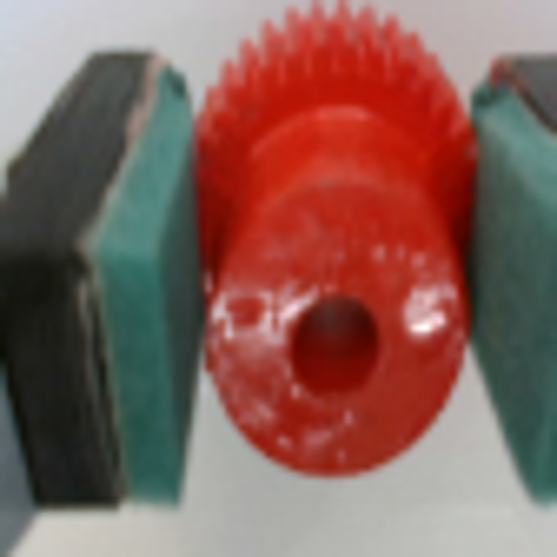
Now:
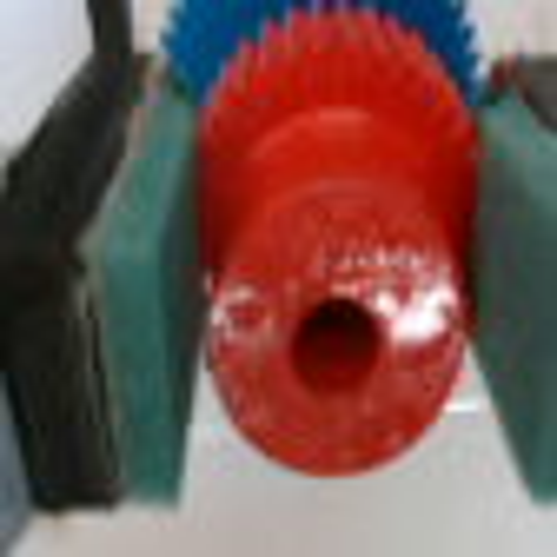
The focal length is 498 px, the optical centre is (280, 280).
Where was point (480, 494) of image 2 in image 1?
out of view
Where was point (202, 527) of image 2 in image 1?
out of view
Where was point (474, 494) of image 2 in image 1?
out of view
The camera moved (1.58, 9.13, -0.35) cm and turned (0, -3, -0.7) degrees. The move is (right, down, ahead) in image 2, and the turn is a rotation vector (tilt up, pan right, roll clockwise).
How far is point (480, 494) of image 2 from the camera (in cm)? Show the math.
In image 1: out of view, so can't triangulate
Depth ≈ 33.6 cm
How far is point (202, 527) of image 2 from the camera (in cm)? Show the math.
In image 1: out of view, so can't triangulate
Depth ≈ 35.5 cm
